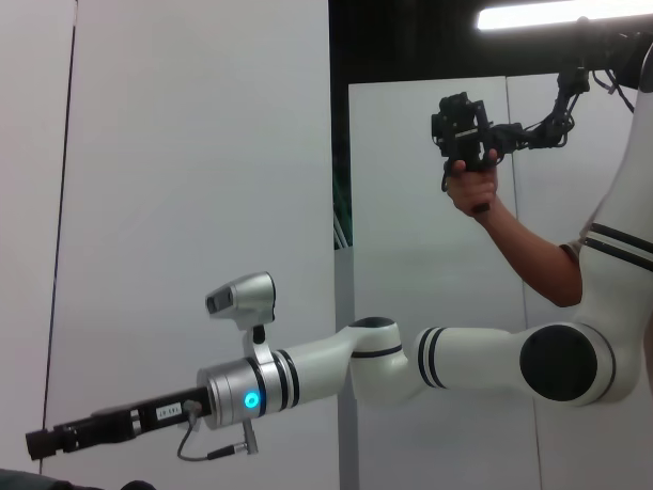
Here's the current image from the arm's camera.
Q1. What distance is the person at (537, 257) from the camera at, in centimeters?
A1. Approximately 101.7 centimeters.

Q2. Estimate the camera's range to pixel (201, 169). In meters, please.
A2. Approximately 1.041 meters.

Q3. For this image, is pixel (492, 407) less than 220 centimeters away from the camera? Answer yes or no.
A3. Yes.

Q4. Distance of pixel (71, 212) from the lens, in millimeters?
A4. Approximately 1003 millimeters.

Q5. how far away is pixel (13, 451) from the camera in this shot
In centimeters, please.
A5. Approximately 83.1 centimeters.

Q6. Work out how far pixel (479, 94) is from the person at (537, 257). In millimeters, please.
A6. Approximately 728 millimeters.

